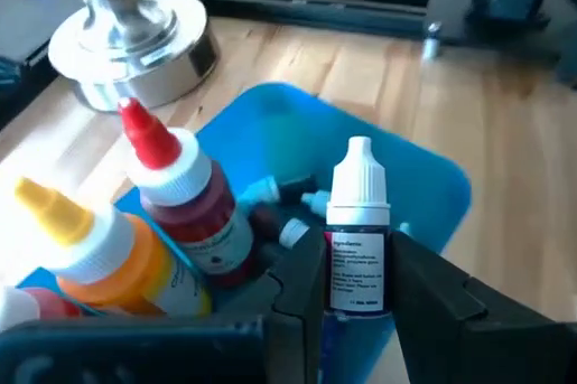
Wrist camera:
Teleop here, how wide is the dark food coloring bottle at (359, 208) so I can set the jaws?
1.6 centimetres

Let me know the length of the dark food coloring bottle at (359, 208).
4.9 centimetres

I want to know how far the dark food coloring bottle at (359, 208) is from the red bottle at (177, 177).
7.8 centimetres

